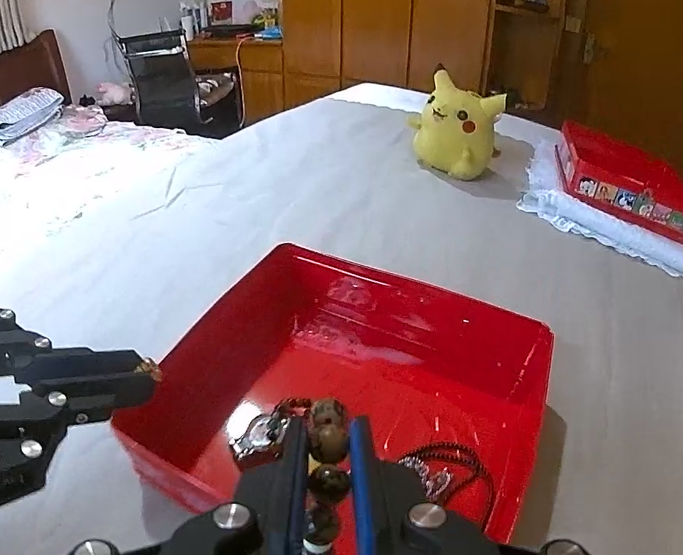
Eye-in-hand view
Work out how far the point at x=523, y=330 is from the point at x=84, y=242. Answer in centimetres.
It's about 52.1 centimetres.
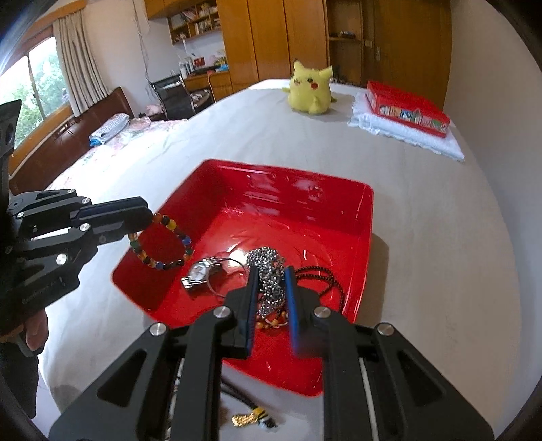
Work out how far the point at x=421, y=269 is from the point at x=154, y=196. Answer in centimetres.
It's about 46.6 centimetres.
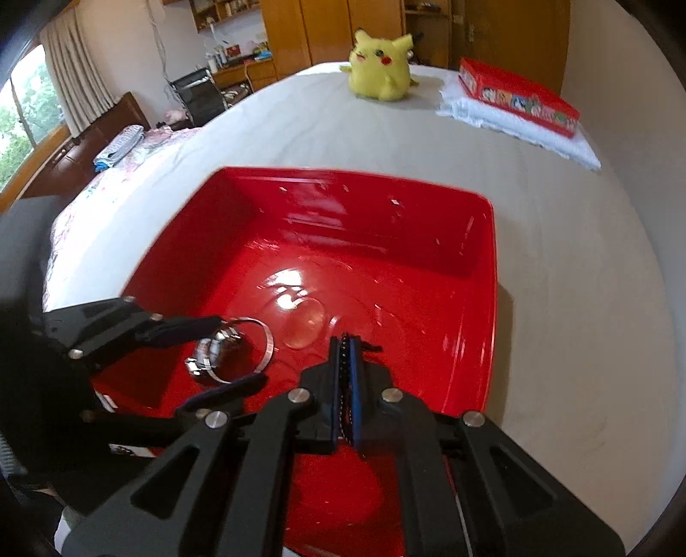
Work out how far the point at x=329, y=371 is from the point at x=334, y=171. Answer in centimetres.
It's about 15.4 centimetres.
